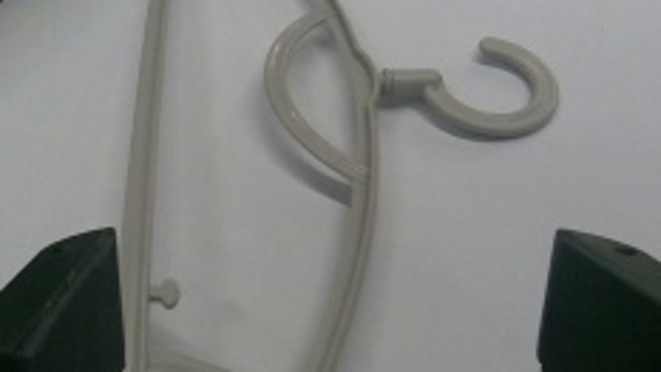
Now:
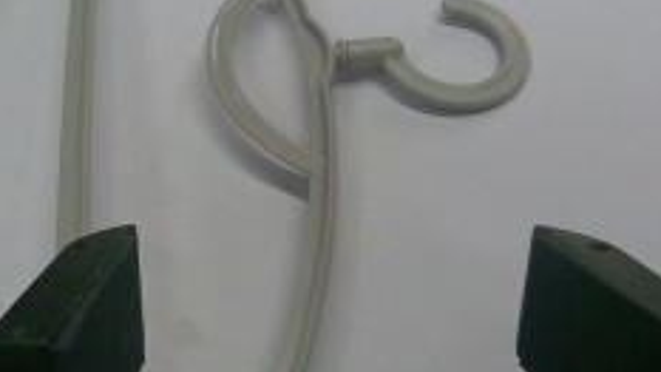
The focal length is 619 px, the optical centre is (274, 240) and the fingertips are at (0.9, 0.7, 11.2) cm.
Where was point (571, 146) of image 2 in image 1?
[597, 172]
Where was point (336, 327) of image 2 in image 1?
[370, 316]
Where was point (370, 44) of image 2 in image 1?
[412, 74]
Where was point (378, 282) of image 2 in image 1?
[412, 279]
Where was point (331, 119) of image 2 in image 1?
[374, 135]
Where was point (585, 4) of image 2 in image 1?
[612, 52]
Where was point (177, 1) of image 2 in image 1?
[238, 32]
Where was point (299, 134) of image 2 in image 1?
[345, 147]
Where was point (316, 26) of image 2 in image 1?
[363, 55]
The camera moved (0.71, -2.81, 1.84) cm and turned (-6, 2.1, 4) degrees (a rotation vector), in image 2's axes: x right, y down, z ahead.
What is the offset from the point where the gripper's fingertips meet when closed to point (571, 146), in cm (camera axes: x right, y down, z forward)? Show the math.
In image 1: (597, 172)
Lens distortion: small
With the camera's turn undone = (597, 172) rotated by (6, -2.1, -4) degrees = (567, 85)
Disparity in y = 85 - 146 = -61 px
Pixels from centre = 85 - 240 = -155 px
Depth = (focal length * move down - pixels from centre * move ahead) / disparity = (619 * (-2.81) - (-155) * 1.84) / (-61) = (-1739.39 - (-285.2)) / (-61) = -1454.19 / (-61) = 23.8 cm
Right of the camera = (x - centre x) * depth / focal length = (571 - 274) * 23.8 / 619 = 11.4 cm
Down from the camera = (y - centre y) * depth / focal length = (146 - 240) * 23.8 / 619 = -3.6 cm
From the fingertips = (right, down, depth) - fingertips = (11.4, -3.6, 23.8) - (0.9, 0.7, 11.2) = (10.5, -4.3, 12.6) cm
Between the fingers? no
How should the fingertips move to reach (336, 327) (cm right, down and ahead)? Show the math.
In image 1: (370, 316)
Lens distortion: small
With the camera's turn undone = (370, 316) rotated by (6, -2.1, -4) degrees = (349, 245)
Disparity in y = 245 - 327 = -82 px
Pixels from centre = 245 - 240 = 5 px
Depth = (focal length * move down - pixels from centre * move ahead) / disparity = (619 * (-2.81) - 5 * 1.84) / (-82) = (-1739.39 - 9.2) / (-82) = -1748.59 / (-82) = 21.3 cm
Right of the camera = (x - centre x) * depth / focal length = (336 - 274) * 21.3 / 619 = 2.1 cm
Down from the camera = (y - centre y) * depth / focal length = (327 - 240) * 21.3 / 619 = 3.0 cm
From the fingertips = (right, down, depth) - fingertips = (2.1, 3.0, 21.3) - (0.9, 0.7, 11.2) = (1.2, 2.3, 10.1) cm
Between the fingers? no
